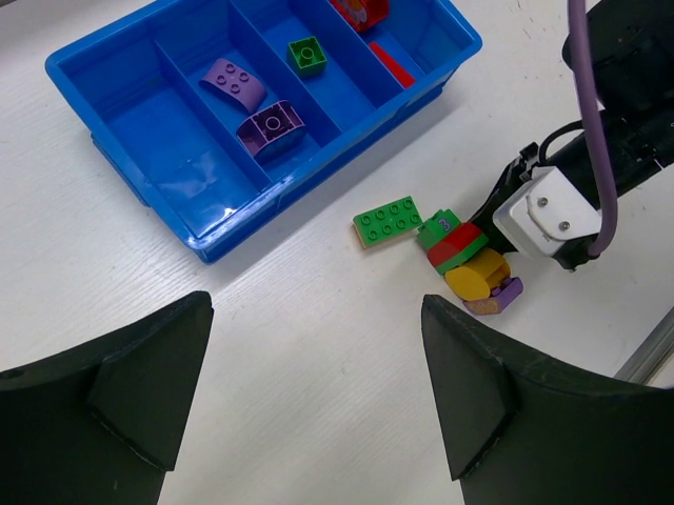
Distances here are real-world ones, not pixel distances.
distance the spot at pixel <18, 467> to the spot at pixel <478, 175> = 18.9 inches
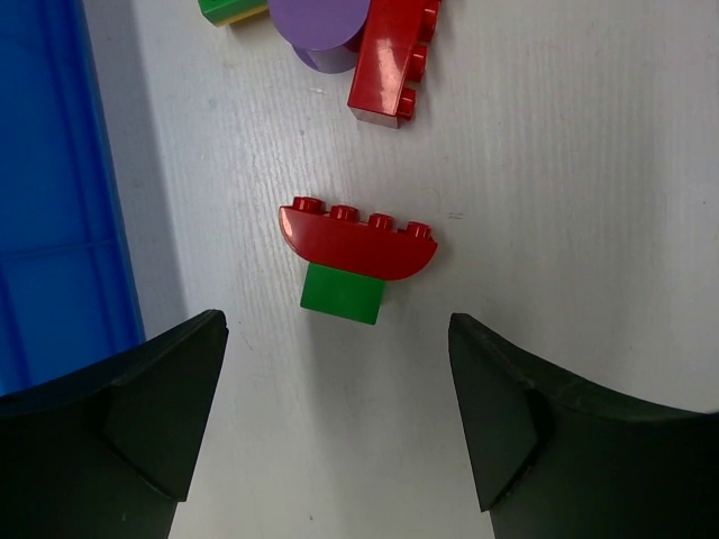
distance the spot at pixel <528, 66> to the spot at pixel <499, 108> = 0.8 inches
